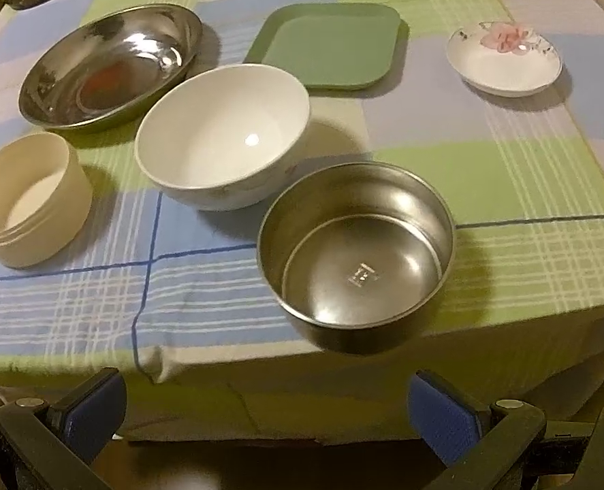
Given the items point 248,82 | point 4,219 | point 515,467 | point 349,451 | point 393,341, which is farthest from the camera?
point 349,451

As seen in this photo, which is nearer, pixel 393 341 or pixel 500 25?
pixel 393 341

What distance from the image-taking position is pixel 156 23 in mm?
522

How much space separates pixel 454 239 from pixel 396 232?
6.9cm

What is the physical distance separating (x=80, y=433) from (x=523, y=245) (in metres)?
0.297

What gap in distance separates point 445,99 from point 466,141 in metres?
0.053

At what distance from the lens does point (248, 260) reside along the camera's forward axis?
0.349 metres

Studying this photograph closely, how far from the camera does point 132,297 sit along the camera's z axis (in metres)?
0.353

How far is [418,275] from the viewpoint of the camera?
31.8 cm

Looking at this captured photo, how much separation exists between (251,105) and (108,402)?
295 millimetres

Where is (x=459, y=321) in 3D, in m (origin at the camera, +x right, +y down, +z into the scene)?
(0.096, 0.046, 0.296)

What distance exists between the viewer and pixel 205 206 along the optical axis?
1.085 ft

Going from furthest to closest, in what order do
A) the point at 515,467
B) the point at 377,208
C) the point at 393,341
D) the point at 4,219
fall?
the point at 4,219, the point at 377,208, the point at 393,341, the point at 515,467

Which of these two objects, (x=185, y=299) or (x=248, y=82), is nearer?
(x=185, y=299)

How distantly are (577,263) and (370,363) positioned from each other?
0.154 metres

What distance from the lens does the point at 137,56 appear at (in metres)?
0.514

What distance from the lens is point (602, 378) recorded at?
49.0 centimetres

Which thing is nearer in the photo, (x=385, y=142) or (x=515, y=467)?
(x=515, y=467)

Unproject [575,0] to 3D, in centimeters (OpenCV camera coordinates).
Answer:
(31.0, -27.2, 46.0)

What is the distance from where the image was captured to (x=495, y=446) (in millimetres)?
77

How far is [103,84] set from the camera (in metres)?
0.499

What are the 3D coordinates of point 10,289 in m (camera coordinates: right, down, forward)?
(-0.243, 0.037, 0.375)

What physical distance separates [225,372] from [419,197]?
0.166m
